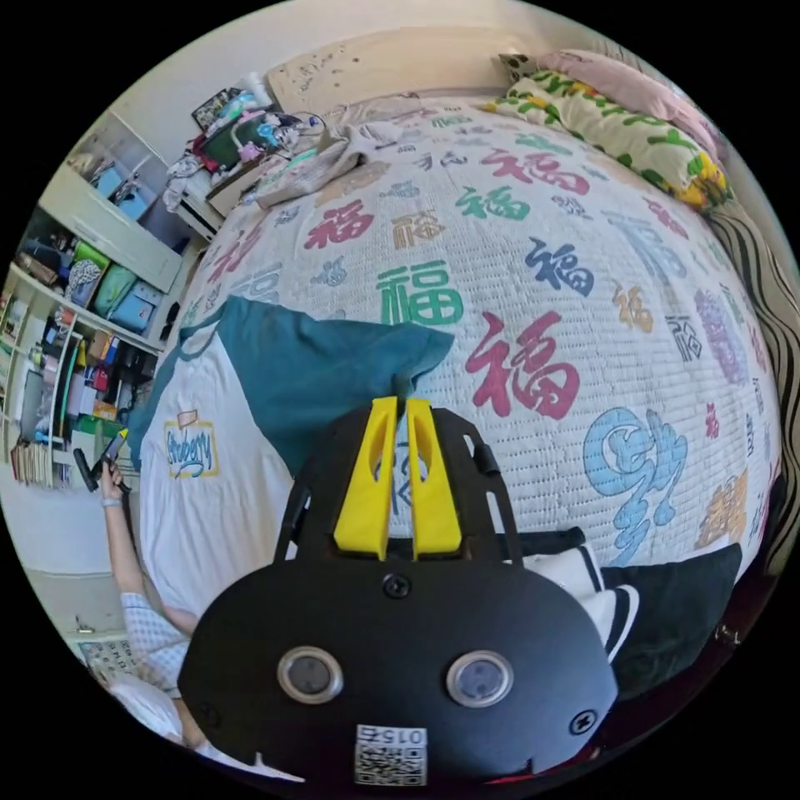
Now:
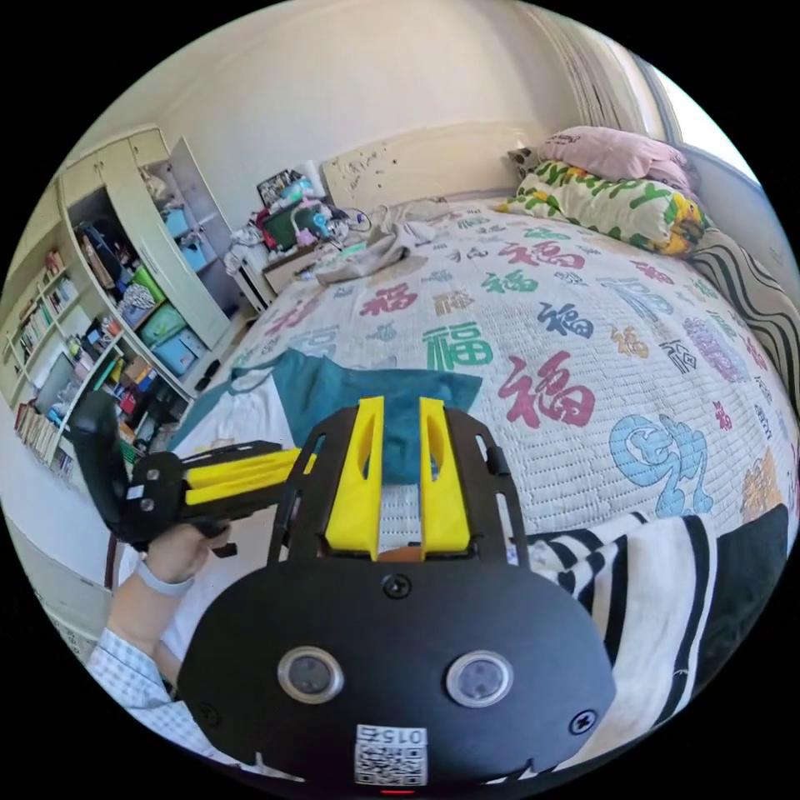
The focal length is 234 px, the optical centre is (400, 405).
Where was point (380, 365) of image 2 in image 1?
[331, 318]
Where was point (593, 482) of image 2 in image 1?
[556, 487]
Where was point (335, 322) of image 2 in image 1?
[277, 259]
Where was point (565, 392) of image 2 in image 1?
[546, 371]
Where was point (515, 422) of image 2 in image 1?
[482, 407]
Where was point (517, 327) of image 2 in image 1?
[497, 272]
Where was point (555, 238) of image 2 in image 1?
[553, 151]
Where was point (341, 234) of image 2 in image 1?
[290, 141]
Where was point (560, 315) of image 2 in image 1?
[555, 259]
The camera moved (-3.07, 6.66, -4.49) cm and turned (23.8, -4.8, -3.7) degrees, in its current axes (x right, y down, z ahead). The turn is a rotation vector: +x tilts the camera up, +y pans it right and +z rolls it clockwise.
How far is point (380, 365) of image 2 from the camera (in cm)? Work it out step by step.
In image 1: (331, 318)
Lens distortion: small
Without the rotation = (331, 318) rotated by (-23.8, 4.8, 3.7) degrees = (358, 416)
Disparity in y = 416 - 365 = 51 px
Pixels from centre = 416 - 405 = 11 px
Depth = (focal length * move down - pixels from centre * move ahead) / disparity = (234 * 6.66 - 11 * (-4.49)) / 51 = (1558.44 - (-49.39)) / 51 = 1607.83 / 51 = 31.5 cm
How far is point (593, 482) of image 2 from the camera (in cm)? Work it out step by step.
In image 1: (556, 487)
Lens distortion: too large to triangulate
Depth by eye ≈ 15.2 cm
